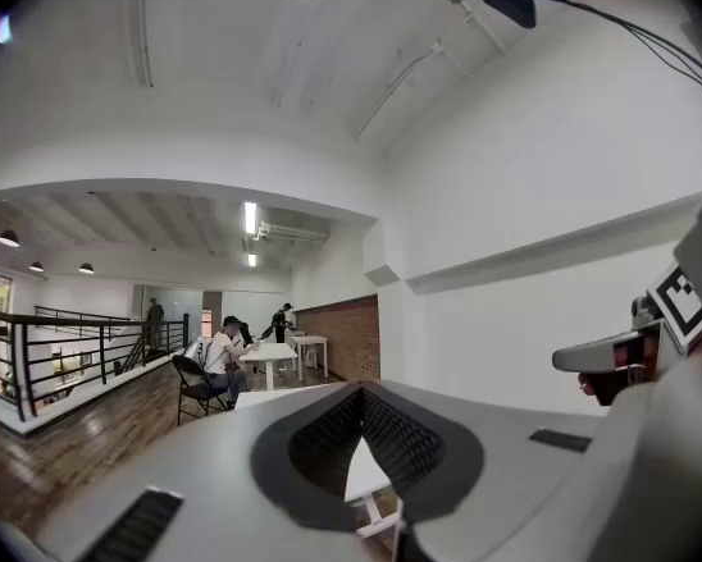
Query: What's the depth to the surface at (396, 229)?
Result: Approximately 1.77 meters.
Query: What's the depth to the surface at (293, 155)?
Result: Approximately 1.43 meters.
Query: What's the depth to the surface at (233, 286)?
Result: Approximately 4.01 meters.
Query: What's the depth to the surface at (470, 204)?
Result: Approximately 1.18 meters.
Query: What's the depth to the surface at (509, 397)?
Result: Approximately 0.96 meters.
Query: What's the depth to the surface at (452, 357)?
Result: Approximately 1.36 meters.
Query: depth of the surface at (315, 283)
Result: Approximately 3.44 meters.
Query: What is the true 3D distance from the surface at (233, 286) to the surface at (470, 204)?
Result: Approximately 4.56 meters.
